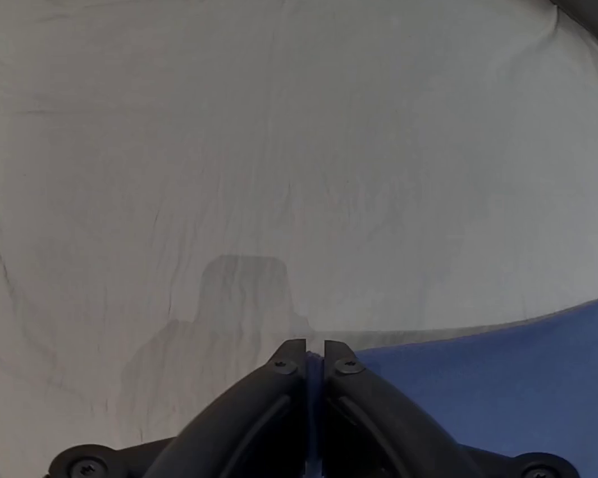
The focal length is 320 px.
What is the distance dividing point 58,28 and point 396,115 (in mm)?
499

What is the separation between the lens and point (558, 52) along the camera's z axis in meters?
0.401

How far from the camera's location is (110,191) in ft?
0.674

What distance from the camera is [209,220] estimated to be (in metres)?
0.201

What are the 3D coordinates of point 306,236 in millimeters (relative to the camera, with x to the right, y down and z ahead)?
(5, -2, 201)

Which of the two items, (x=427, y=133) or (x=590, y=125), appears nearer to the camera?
(x=427, y=133)

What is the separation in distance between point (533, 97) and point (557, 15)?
0.664m

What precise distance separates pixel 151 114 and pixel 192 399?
8.71 inches

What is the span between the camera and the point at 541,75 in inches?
13.30

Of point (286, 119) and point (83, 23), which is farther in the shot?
point (83, 23)

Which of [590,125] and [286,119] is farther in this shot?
[590,125]

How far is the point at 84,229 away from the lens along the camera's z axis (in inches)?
7.50

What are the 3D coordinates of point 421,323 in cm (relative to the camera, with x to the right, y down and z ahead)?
(7.3, 5.2, 18.0)

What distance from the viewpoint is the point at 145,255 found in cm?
18.7

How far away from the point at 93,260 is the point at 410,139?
256mm

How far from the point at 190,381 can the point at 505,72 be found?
0.471 meters

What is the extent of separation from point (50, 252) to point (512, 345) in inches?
12.31

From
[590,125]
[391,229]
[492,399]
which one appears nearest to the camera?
[492,399]

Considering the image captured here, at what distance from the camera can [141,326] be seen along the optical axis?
16.8cm

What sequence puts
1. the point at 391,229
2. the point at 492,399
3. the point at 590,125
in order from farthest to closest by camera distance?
the point at 590,125
the point at 391,229
the point at 492,399

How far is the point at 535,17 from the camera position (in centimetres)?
48.3

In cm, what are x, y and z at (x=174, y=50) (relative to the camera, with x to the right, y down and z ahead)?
(-13.8, -19.9, 28.8)

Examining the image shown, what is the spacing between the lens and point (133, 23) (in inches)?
12.51
